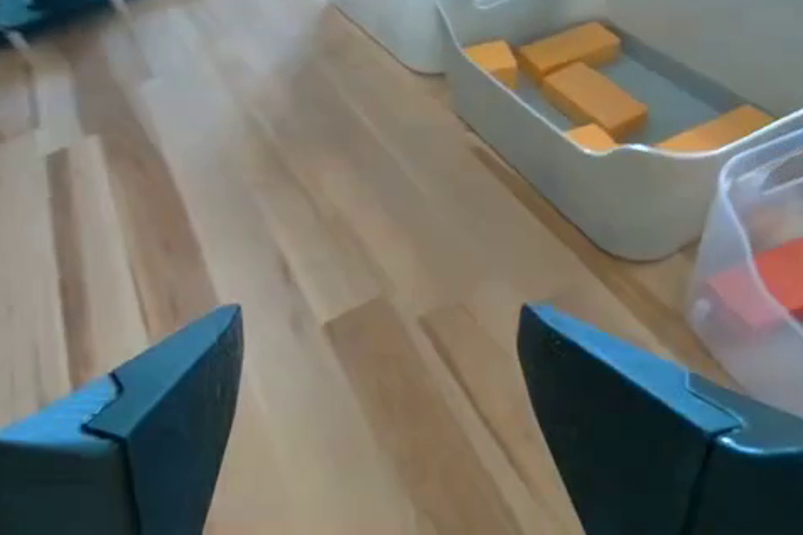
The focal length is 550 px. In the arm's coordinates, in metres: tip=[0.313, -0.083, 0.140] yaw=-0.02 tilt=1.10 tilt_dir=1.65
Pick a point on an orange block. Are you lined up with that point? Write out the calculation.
Orange block: pixel (584, 93)
Spot straight below the gripper: (428, 522)
Offset right in the image ≈ 0.121 m
Offset up in the image ≈ 0.231 m
Image right, in the arm's axes = (cos(yaw), sin(yaw)) = (cos(-0.02), sin(-0.02)) = (1.000, -0.020)
Image up, in the arm's axes = (-sin(yaw), cos(yaw)) = (0.020, 1.000)
Move = offset right × image right + offset up × image up = 0.121 × (1.000, -0.020) + 0.231 × (0.020, 1.000) = (0.126, 0.229) m
Goal = tip + move = (0.313, -0.083) + (0.126, 0.229) = (0.439, 0.146) m
Distance to move = √(0.126² + 0.229²) = 0.261 m
Lined up (within 0.02 m)? 0.261 ≥ 0.02, so no
